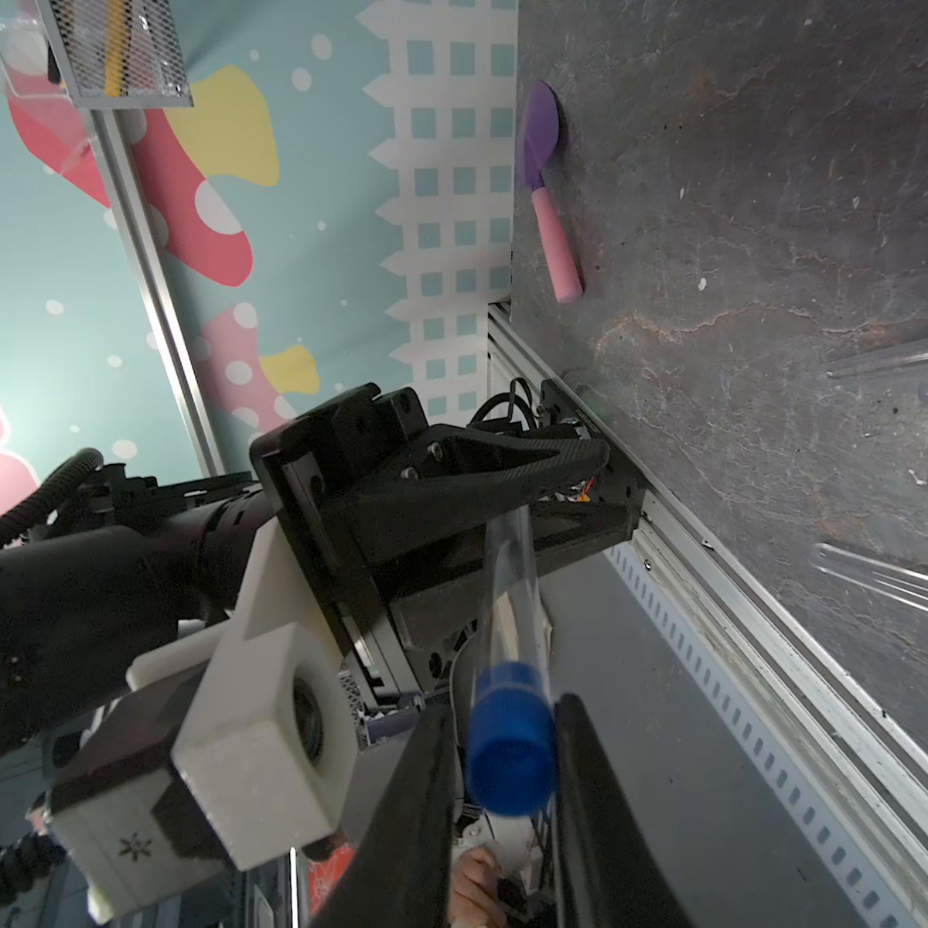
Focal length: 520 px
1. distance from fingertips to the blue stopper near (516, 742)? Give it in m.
approx. 0.017 meters
